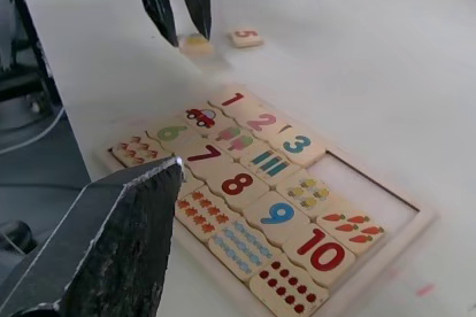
In the sentence 'the ice-lolly picture tile seen at <283, 286> is ___ than the puzzle board seen at <285, 232>', which word makes the sentence true, smaller or bigger?
=> smaller
Which one is the better candidate to be covered up by placing the other over it, the ice-lolly picture tile seen at <283, 286> or the puzzle board seen at <285, 232>?
=> the ice-lolly picture tile
